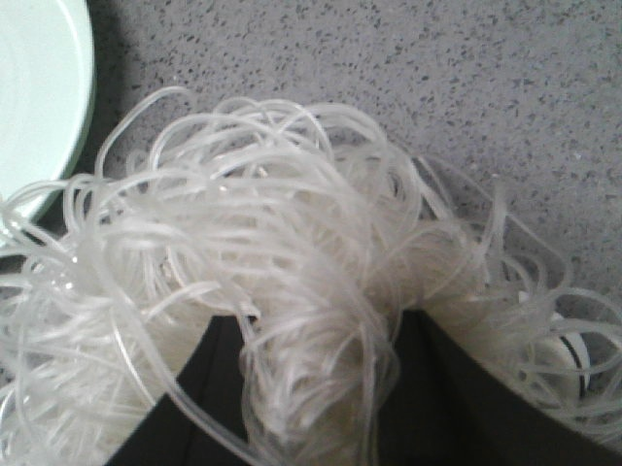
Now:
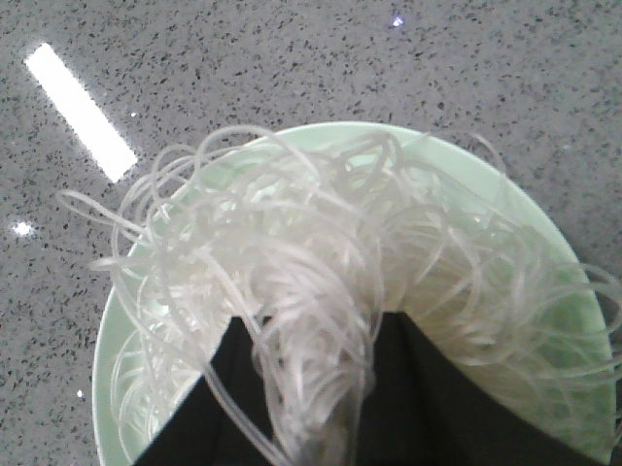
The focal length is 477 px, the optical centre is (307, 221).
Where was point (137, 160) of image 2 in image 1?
out of view
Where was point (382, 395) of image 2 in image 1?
on the gripper
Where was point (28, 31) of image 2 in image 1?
out of view
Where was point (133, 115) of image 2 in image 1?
out of view
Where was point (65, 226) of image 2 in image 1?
out of view
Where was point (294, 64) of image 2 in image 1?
out of view
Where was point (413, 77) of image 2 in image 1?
out of view
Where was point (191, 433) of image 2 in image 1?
on the gripper
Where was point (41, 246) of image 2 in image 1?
out of view
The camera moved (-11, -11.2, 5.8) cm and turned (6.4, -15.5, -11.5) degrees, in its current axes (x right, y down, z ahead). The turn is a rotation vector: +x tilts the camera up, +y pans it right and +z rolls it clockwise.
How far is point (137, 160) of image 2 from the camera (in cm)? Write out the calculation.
Match in image 1: out of view, so can't triangulate
Depth by eye ~ 23.9 cm
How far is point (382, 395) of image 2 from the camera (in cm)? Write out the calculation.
Match in image 1: it moves with the camera, so can't triangulate
Depth by eye ~ 8.9 cm
